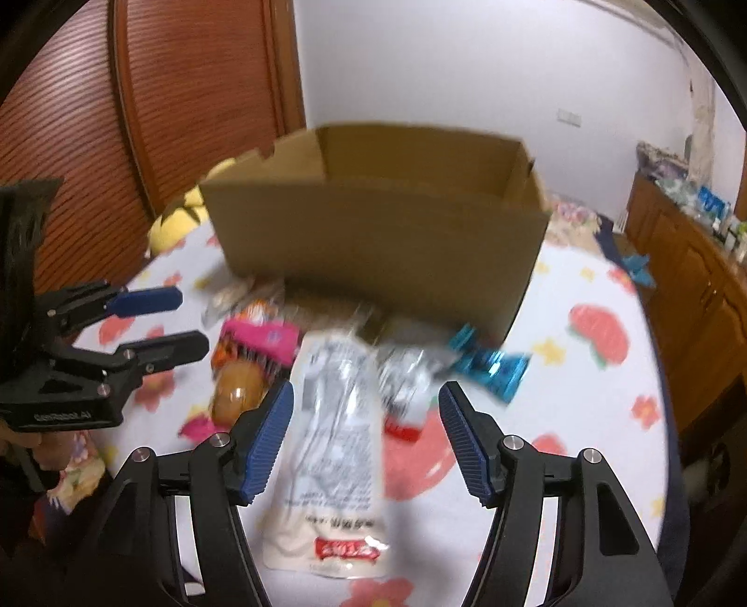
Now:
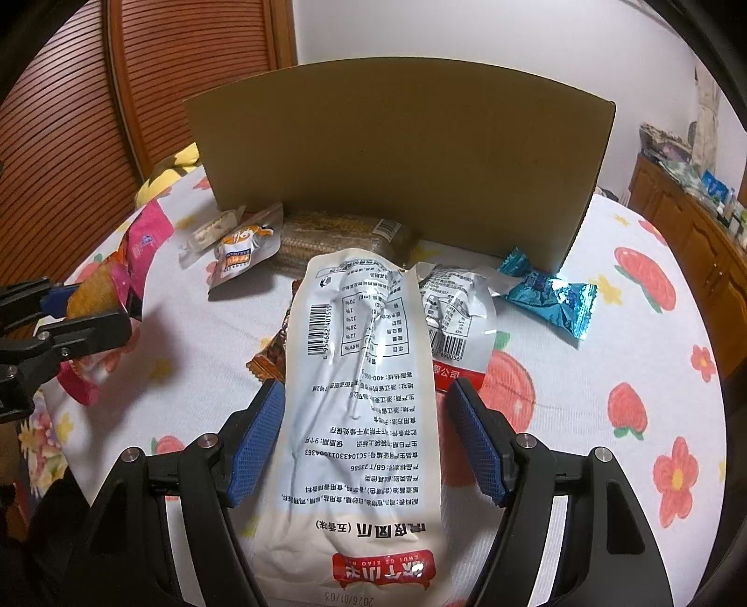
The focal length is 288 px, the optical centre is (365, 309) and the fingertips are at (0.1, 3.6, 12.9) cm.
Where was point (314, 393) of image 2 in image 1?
[306, 436]
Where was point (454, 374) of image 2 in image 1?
[399, 428]
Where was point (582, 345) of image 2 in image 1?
[510, 406]
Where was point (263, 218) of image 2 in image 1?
[269, 293]
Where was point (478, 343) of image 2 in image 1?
[418, 407]
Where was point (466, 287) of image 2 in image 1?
[414, 365]
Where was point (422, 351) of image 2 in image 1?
[376, 412]
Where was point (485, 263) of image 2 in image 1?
[439, 337]
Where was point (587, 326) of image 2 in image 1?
[516, 390]
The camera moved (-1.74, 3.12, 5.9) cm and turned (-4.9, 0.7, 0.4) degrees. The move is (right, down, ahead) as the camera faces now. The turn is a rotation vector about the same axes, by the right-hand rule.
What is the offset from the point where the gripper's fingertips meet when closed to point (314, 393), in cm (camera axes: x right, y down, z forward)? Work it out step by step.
In image 1: (306, 436)
Lens distortion: too large to triangulate
Estimated depth: about 10.8 cm
Right of the camera: about -2.0 cm
Down from the camera: about 3.3 cm
Offset = (right, down, depth) - fingertips = (-2.0, 3.3, 10.8) - (0.1, 3.6, 12.9) = (-2.1, -0.3, -2.1) cm
If I closed now, would that point be between the fingertips? maybe
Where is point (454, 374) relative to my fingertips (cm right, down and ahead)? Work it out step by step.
In image 1: (399, 428)
Lens distortion: small
Without the rotation = (399, 428) rotated by (4.9, -0.7, -0.4) degrees = (395, 400)
Parallax in x = 395 - 454 = -59 px
Pixels from centre = 395 - 365 = 30 px
Depth = (focal length * move right - pixels from centre * move ahead) / parallax = (288 * (-1.74) - 30 * 5.9) / (-59) = (-501.12 - 177) / (-59) = -678.12 / (-59) = 11.5 cm
Right of the camera: about 3.7 cm
Down from the camera: about 2.7 cm
Offset = (right, down, depth) - fingertips = (3.7, 2.7, 11.5) - (0.1, 3.6, 12.9) = (3.6, -0.9, -1.4) cm
If I closed now, would that point be between the fingertips? maybe
